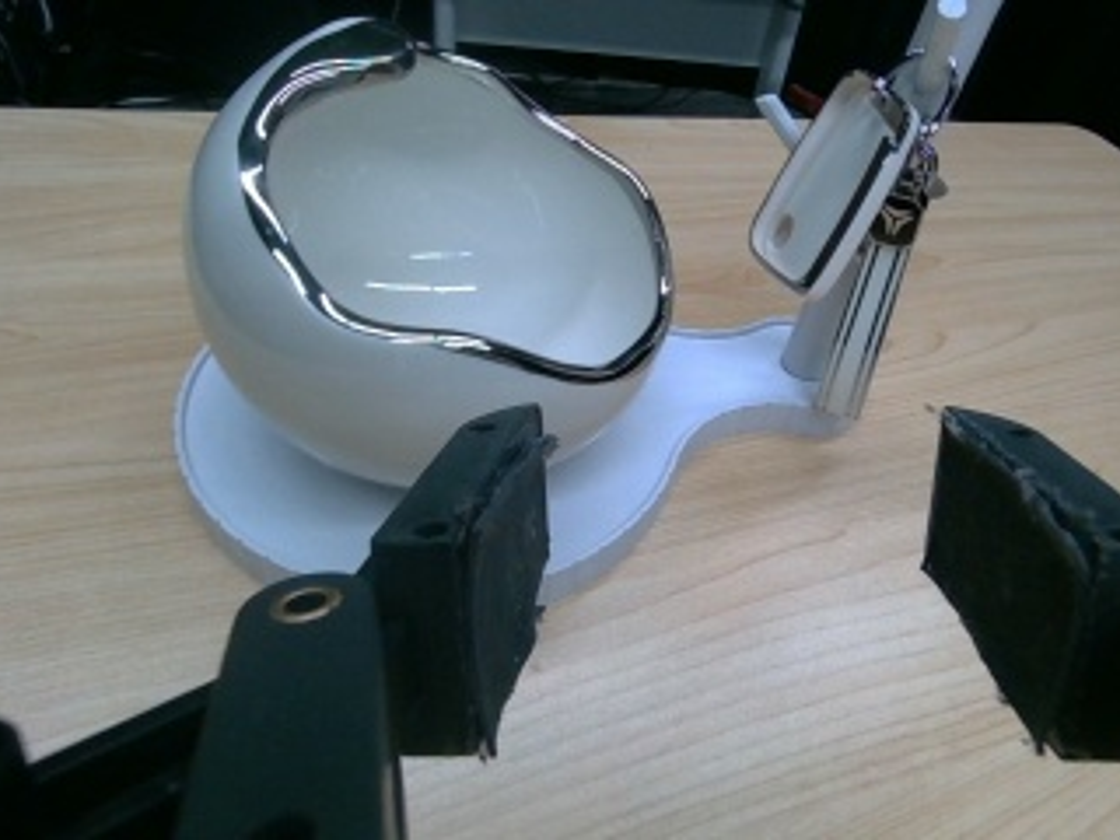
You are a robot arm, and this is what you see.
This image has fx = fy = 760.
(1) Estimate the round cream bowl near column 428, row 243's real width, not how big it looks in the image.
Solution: Approximately 12.1 centimetres
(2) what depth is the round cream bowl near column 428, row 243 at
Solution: Approximately 26.0 centimetres
